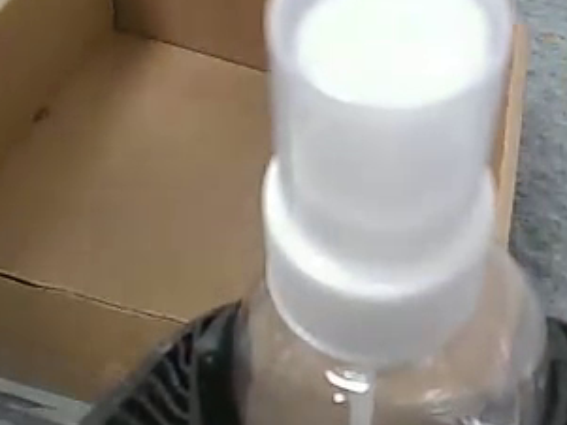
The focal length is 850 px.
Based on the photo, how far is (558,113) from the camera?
34.9 cm

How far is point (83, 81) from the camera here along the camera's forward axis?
0.330m

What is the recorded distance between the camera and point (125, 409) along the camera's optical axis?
104 millimetres

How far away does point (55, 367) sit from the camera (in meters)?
0.243

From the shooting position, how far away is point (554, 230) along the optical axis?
0.305 metres

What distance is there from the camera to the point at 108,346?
0.234 m

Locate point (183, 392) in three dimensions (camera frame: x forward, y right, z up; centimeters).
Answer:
(10.9, -1.2, -2.2)

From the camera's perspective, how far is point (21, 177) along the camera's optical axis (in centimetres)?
29.8

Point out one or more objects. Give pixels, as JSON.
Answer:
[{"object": "clear bottle", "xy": [383, 311]}]

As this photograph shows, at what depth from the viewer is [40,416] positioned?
0.772ft
